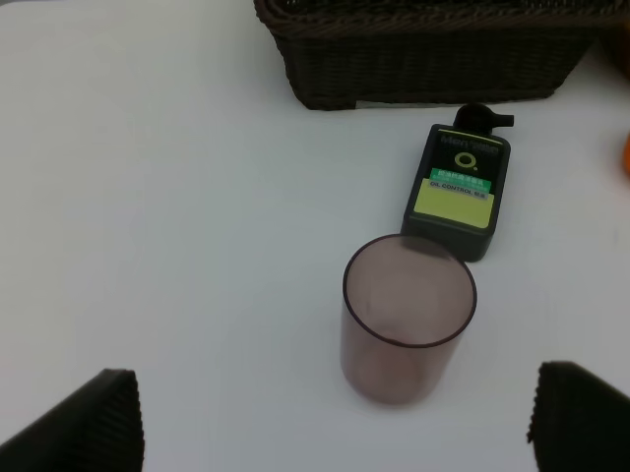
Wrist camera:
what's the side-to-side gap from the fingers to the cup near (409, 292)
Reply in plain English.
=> With respect to the gripper tips, the lateral displacement of the cup near (409, 292) is 5.2 centimeters right.
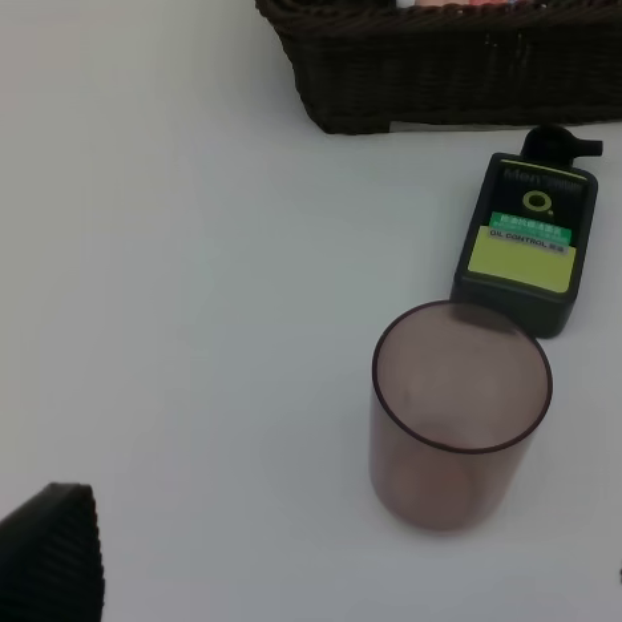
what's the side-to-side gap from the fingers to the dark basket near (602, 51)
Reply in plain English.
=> With respect to the gripper tips, the lateral displacement of the dark basket near (602, 51) is 15.5 centimeters right.
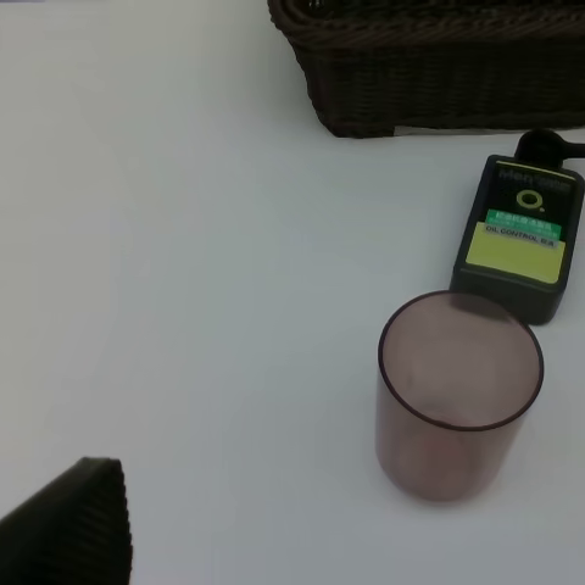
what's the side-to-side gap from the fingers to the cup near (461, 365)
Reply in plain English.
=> With respect to the gripper tips, the lateral displacement of the cup near (461, 365) is 5.2 centimeters right.
